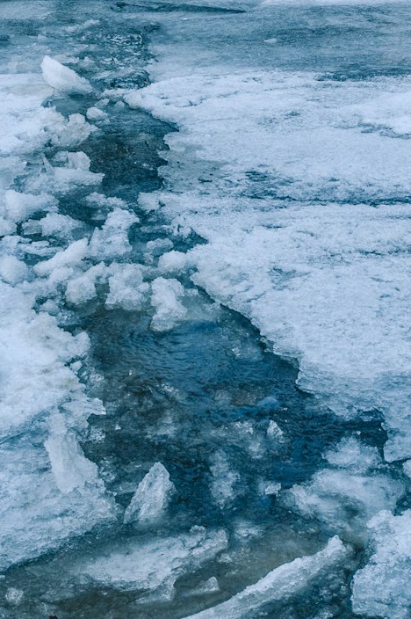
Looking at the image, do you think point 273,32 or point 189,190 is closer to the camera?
point 189,190

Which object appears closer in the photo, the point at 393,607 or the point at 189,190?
the point at 393,607

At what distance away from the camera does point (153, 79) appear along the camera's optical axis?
3615 millimetres

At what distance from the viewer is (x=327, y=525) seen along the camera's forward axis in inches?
55.3

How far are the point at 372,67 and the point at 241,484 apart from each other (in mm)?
2619

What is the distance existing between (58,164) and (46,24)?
2126 millimetres

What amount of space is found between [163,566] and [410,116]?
2.21 m

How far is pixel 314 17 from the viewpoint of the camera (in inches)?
178

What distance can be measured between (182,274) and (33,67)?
83.2 inches

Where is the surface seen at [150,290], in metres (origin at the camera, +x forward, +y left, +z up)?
(2.07, 0.13, 0.05)

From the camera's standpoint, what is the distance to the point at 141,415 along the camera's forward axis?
1.67m

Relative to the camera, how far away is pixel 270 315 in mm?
1964

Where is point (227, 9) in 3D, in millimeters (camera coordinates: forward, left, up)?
(4767, -129, 1704)

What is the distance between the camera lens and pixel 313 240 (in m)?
2.29

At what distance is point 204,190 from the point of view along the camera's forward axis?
261 centimetres

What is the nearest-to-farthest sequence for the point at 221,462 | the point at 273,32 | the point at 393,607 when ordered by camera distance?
the point at 393,607 → the point at 221,462 → the point at 273,32

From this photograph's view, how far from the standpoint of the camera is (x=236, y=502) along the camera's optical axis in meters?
1.46

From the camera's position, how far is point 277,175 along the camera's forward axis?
2.70 meters

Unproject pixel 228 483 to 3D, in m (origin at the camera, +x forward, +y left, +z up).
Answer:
(1.50, -0.04, -0.31)

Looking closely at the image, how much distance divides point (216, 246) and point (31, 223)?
0.56 metres

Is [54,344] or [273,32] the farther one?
[273,32]

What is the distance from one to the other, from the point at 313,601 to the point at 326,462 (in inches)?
12.6

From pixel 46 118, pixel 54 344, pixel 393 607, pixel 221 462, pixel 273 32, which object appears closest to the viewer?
pixel 393 607
